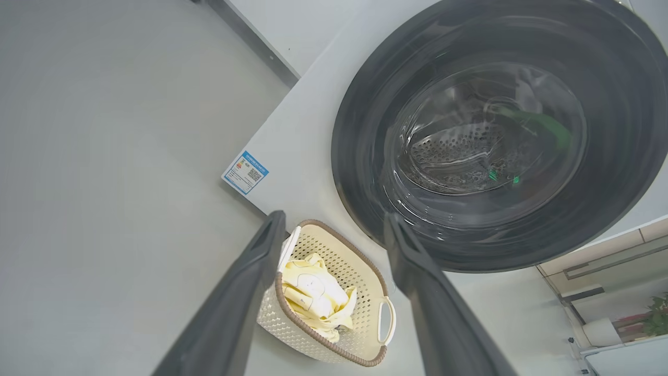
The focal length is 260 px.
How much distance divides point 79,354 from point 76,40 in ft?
2.125

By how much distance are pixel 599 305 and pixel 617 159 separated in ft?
15.015

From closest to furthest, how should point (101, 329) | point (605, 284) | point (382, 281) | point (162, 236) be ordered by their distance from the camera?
point (101, 329), point (162, 236), point (382, 281), point (605, 284)

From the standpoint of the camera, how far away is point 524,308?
196.1 centimetres

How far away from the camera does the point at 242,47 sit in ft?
3.375

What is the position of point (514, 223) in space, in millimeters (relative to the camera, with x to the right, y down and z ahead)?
(344, 45, 472)

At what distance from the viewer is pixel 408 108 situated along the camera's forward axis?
42.9 cm

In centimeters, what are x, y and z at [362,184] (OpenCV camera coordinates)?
(5.5, -3.0, 47.7)

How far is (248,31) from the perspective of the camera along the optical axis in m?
1.047

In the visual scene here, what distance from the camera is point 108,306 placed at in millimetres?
366

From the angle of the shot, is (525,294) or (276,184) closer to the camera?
(276,184)

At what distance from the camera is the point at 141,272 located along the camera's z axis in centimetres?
41.6

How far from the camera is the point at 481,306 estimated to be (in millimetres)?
1384

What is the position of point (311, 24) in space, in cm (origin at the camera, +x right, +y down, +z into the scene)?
(-8.3, -65.9, 93.9)

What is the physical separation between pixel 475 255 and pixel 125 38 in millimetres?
995

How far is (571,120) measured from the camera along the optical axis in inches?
14.52

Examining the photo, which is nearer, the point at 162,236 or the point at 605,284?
the point at 162,236

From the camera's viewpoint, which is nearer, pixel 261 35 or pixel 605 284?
pixel 261 35

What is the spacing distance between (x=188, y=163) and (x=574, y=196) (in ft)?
2.510

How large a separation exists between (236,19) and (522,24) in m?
1.109

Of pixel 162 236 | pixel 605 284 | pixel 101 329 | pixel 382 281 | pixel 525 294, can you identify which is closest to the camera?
pixel 101 329

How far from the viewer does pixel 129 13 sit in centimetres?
68.5

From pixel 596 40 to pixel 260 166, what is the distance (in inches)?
21.71
